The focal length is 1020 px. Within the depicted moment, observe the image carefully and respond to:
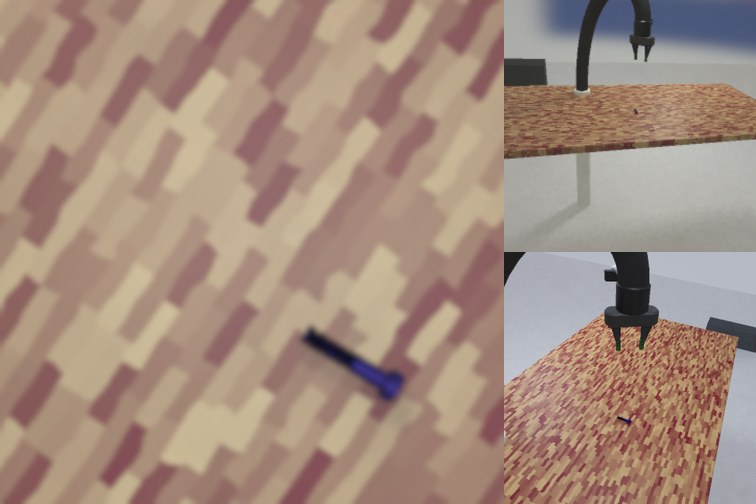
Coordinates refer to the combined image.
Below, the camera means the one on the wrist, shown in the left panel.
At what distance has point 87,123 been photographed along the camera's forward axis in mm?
381

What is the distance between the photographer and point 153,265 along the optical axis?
0.385m

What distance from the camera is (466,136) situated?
381 mm

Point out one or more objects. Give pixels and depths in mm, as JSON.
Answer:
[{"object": "bolt", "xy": [357, 364], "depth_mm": 378}]

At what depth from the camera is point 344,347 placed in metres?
0.381

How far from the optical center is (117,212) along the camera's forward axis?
0.384 metres
